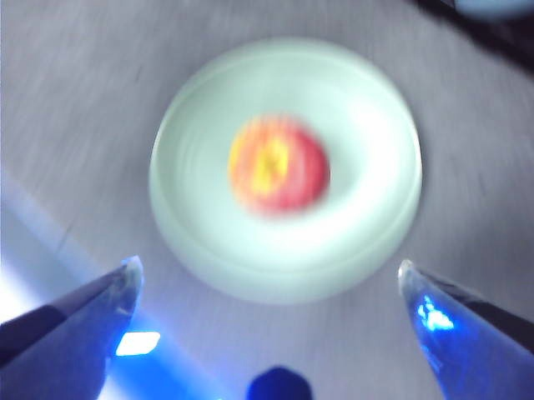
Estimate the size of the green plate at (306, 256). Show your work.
True size ≈ 21.7 cm
Edges: (150, 171), (420, 171)
Size in pixels = 420 − 150 = 270 px
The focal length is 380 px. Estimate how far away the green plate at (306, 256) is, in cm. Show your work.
Depth = focal length × true size ÷ size in pixels = 380 × 21.7 ÷ 270 = 30.5 cm
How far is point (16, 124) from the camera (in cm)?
34.8
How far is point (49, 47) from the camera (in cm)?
36.7
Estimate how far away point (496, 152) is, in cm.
30.1
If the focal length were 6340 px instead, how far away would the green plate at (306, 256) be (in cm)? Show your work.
Depth = focal length × true size ÷ size in pixels = 6340 × 21.7 ÷ 270 = 509.5 cm
